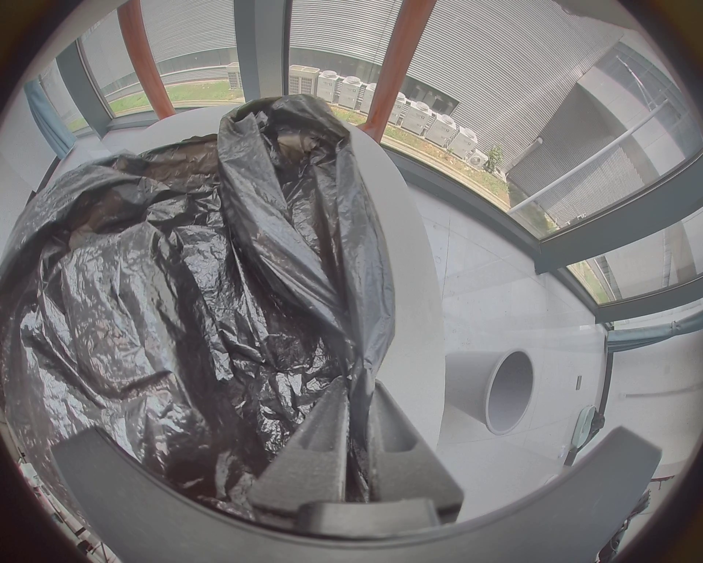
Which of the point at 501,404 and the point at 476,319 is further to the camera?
the point at 476,319

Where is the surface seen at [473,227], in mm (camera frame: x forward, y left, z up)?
(743, -543, 241)

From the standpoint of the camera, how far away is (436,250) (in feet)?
2.170

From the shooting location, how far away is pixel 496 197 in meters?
0.660

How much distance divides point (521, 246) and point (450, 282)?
52.6cm

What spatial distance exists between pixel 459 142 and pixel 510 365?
741 mm

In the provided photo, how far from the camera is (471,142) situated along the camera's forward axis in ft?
1.615

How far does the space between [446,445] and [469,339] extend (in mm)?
398

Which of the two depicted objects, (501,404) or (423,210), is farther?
(423,210)

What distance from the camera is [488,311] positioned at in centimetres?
66.1

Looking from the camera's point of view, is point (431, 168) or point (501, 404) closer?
point (501, 404)

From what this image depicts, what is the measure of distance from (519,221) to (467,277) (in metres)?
0.457

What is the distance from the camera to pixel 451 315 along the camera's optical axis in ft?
2.031

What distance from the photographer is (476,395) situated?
357mm

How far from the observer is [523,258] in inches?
31.19

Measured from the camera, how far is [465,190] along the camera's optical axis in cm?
68.7

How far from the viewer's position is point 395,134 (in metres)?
0.561

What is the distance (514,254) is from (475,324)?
48.7 cm

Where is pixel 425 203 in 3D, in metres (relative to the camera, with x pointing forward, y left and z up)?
(0.705, -0.294, 0.314)

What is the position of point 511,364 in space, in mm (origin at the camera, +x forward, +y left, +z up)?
(433, -471, -245)

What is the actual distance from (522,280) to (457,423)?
0.735 metres
